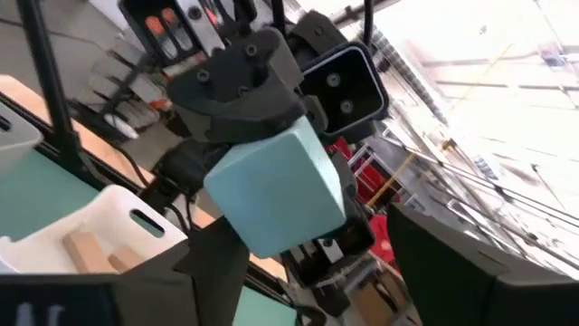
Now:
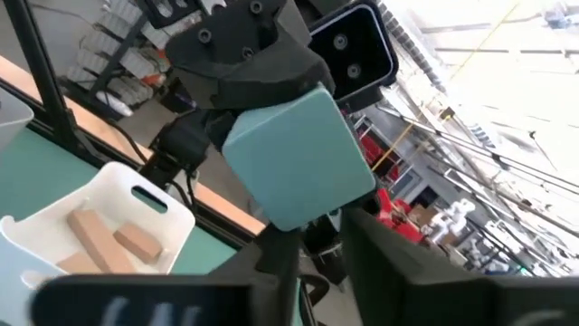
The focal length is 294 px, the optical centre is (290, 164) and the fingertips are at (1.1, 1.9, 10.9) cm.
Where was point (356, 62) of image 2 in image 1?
[349, 99]
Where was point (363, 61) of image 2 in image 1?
[355, 97]
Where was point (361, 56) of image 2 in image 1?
[353, 93]
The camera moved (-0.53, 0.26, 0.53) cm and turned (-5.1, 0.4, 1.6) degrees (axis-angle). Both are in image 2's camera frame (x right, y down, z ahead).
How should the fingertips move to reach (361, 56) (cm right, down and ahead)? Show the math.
Same point in image 1: (353, 93)
Lens distortion: small
With the camera's turn undone = (353, 93) rotated by (5.1, -0.4, -1.6) degrees = (350, 63)
Shift in x = 350 - 361 = -11 px
Pixels from centre = 350 - 290 = 60 px
Depth = (focal length · move right - pixels from centre · move ahead) / shift = (294 · (-0.53) - 60 · 0.53) / (-11) = (-155.82 - 31.8) / (-11) = -187.62 / (-11) = 17.1 cm
Right of the camera = (x - centre x) · depth / focal length = (361 - 290) · 17.1 / 294 = 4.1 cm
Down from the camera = (y - centre y) · depth / focal length = (56 - 164) · 17.1 / 294 = -6.3 cm
Offset = (right, down, depth) - fingertips = (4.1, -6.3, 17.1) - (1.1, 1.9, 10.9) = (3.0, -8.2, 6.2) cm
Between the fingers? no
